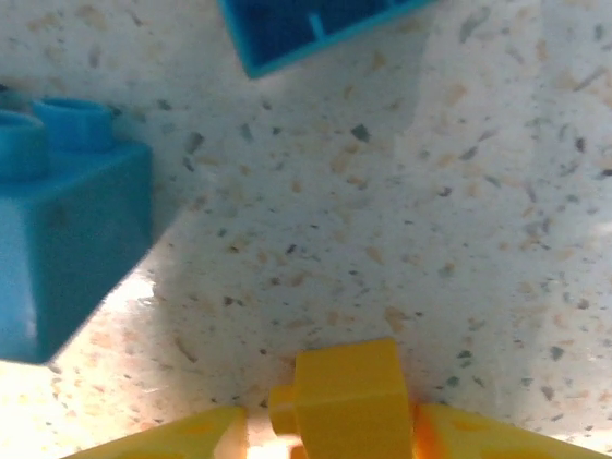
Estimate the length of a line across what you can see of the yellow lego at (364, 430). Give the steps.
Physical size ~ 1.9 cm
Endpoints: (301, 440), (411, 423)
Apparent size = sqrt((411 - 301)**2 + (440 - 423)**2) = 111 px
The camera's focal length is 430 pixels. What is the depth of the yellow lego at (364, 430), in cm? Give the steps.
Depth = focal length * physical size / apparent size = 430 * 1.9 / 111 = 7.4 cm
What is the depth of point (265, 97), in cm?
6.4
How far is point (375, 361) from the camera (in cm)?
7.7
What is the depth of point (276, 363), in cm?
8.5
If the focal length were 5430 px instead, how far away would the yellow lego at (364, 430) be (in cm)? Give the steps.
Depth = focal length * physical size / apparent size = 5430 * 1.9 / 111 = 92.9 cm
